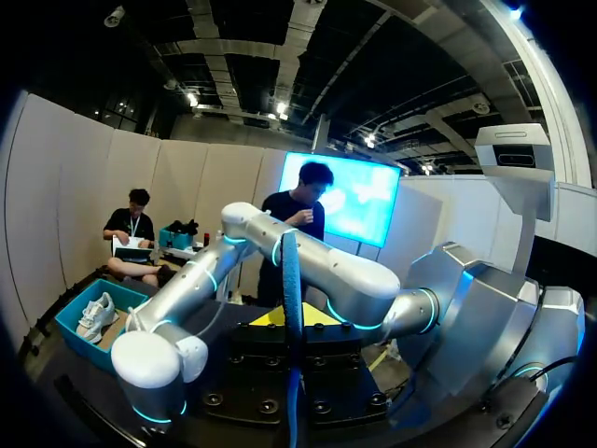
[INFO] the spot at pixel <312, 120> compared to the spot at pixel <421, 243>, nearer: the spot at pixel <421, 243>
[INFO] far object the spot at pixel <350, 99> vs the spot at pixel <230, 77>: the spot at pixel <350, 99>
[INFO] depth diff the spot at pixel <141, 131> - the spot at pixel <135, 209>: 2.7 metres
[INFO] the spot at pixel <312, 63> depth estimate: 3.3 metres
